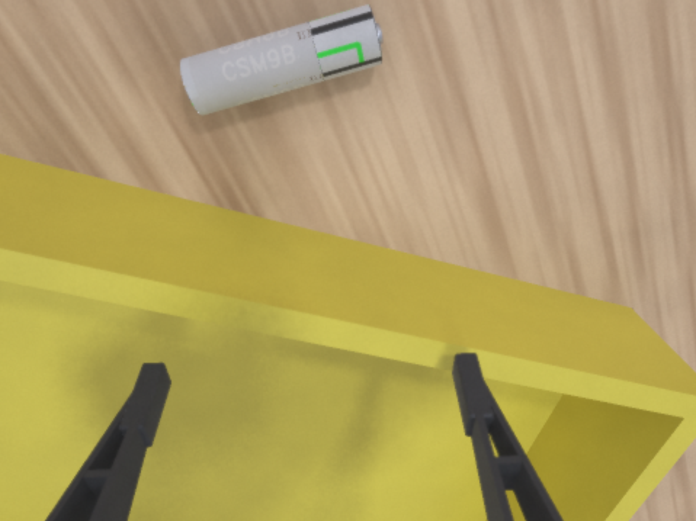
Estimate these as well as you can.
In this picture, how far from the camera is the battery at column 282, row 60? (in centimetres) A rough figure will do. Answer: 13 centimetres.
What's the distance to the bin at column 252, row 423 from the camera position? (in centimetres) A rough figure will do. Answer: 20 centimetres.
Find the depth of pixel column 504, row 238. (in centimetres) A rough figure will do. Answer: 18 centimetres.
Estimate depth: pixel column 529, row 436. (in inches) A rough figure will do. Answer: 8 inches.
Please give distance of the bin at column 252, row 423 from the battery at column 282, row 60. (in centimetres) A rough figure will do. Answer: 13 centimetres.
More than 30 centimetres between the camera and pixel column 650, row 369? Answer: Nope.
